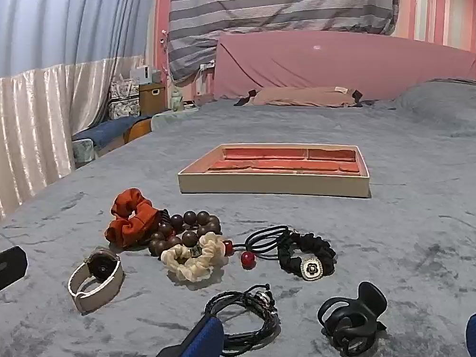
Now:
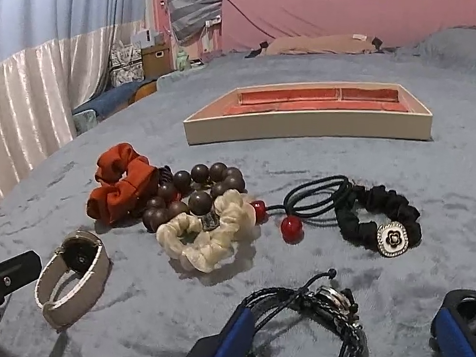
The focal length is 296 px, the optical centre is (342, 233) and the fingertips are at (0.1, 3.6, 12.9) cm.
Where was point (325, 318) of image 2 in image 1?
[259, 311]
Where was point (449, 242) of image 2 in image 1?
[355, 274]
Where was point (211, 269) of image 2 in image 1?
[195, 280]
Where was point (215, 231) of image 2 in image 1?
[199, 257]
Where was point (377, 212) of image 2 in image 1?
[308, 252]
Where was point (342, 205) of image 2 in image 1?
[281, 246]
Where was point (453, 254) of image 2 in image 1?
[355, 281]
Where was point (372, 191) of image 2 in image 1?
[305, 237]
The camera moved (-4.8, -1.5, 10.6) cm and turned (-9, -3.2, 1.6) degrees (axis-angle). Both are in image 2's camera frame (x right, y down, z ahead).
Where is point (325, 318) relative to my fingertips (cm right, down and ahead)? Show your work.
In image 1: (259, 311)
Lens distortion: small
Corrected for the turn = (259, 311) rotated by (9, 3.2, -1.6) degrees = (280, 264)
Shift in y = 264 − 318 = -54 px
Pixels from centre = 264 − 233 = 31 px
Depth = (focal length × move down − pixels from centre × move ahead) / shift = (296 × (-1.5) − 31 × 10.6) / (-54) = (-444 − 328.6) / (-54) = -772.6 / (-54) = 14.3 cm
Right of the camera = (x − centre x) × depth / focal length = (325 − 342) × 14.3 / 296 = -0.8 cm
Down from the camera = (y − centre y) × depth / focal length = (318 − 233) × 14.3 / 296 = 4.1 cm
From the fingertips = (right, down, depth) − fingertips = (-0.8, 4.1, 14.3) − (0.1, 3.6, 12.9) = (-0.9, 0.5, 1.4) cm
Between the fingers? maybe
